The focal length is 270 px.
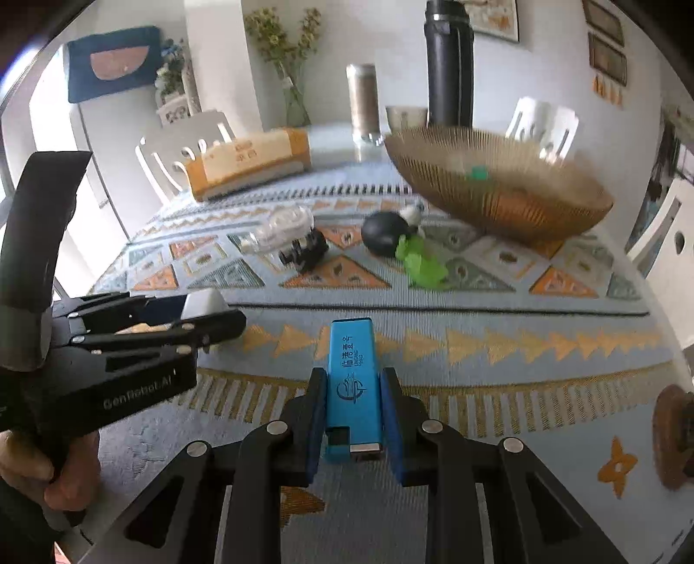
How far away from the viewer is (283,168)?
358 millimetres

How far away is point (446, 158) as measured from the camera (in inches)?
12.11

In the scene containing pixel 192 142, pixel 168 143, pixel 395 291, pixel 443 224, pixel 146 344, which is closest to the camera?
pixel 146 344

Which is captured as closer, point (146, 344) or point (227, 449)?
point (227, 449)

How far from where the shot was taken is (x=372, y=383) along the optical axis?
11.1 cm

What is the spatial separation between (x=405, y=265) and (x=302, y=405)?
0.133m

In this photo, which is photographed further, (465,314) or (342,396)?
(465,314)

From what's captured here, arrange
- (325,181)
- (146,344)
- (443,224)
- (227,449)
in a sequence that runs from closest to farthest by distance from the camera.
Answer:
(227,449) → (146,344) → (443,224) → (325,181)

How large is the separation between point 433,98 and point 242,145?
1.401 feet

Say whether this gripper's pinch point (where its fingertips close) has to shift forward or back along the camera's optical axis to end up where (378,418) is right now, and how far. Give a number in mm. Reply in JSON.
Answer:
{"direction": "back", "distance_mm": 29}

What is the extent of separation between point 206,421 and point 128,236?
3.548 feet

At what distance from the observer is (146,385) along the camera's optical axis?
7.2 cm

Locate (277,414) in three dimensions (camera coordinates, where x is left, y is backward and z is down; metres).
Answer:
(0.039, -0.133, 0.058)

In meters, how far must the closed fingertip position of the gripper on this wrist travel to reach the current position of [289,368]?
0.043

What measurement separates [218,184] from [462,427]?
41.6 centimetres

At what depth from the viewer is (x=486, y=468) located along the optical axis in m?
0.061

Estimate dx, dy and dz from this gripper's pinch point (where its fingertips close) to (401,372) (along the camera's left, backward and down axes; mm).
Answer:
(-28, -15, -1)

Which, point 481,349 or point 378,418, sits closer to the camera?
point 378,418

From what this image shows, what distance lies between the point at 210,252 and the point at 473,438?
0.282 meters

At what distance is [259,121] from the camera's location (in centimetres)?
71.0

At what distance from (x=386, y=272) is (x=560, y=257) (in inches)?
7.15

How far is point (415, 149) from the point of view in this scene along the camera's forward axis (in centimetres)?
28.8

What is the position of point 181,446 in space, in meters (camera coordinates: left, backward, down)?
(0.099, -0.119, 0.081)

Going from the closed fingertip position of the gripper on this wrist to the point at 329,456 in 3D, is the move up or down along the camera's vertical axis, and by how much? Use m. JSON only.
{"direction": "down", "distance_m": 0.021}

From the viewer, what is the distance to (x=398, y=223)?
0.628 feet

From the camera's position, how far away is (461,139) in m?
0.305

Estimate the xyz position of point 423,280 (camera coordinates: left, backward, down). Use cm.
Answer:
(-5.0, -17.8, -1.9)
